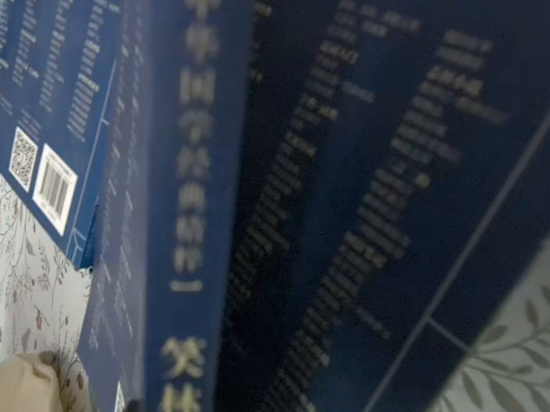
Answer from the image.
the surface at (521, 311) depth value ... 13.7 centimetres.
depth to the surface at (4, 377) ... 32.3 centimetres.
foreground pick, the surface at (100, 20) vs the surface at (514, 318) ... The surface at (514, 318).
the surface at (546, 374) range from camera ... 13.4 centimetres.
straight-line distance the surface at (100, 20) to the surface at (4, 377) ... 29.3 centimetres.
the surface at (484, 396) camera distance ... 14.3 centimetres.
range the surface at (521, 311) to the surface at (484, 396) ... 2.5 centimetres.
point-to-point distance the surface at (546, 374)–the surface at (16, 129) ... 23.1 centimetres.
